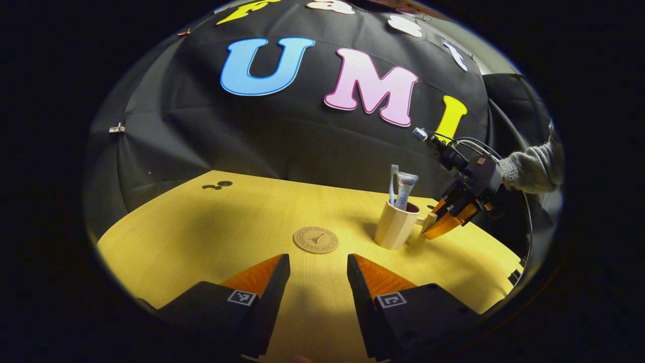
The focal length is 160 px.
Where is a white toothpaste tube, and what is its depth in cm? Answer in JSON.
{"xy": [404, 189], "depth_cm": 31.5}
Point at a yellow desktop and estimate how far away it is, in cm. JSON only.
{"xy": [211, 227], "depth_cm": 26.3}
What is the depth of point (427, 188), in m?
0.69
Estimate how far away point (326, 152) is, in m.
0.58
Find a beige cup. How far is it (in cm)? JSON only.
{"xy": [395, 225], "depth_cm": 29.1}
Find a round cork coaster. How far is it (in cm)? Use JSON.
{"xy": [316, 240], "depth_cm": 30.3}
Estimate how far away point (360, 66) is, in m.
0.41
